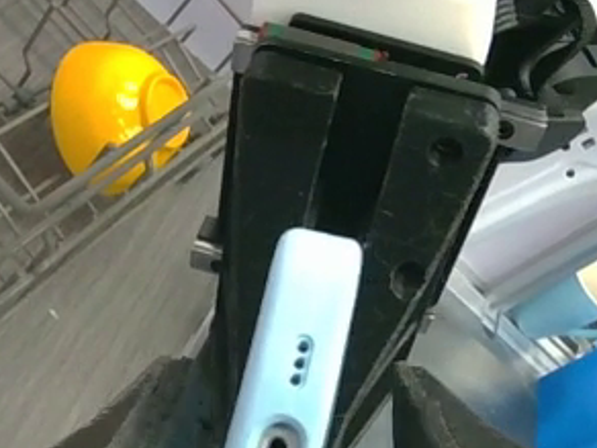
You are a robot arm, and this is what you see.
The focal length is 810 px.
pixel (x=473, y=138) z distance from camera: 184 mm
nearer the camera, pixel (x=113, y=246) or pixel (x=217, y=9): pixel (x=113, y=246)
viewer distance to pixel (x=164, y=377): 125 mm
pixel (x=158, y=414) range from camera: 107 mm
